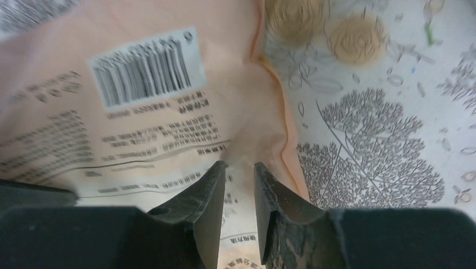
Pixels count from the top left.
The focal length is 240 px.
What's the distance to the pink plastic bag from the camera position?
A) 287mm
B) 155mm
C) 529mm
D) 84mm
B) 155mm

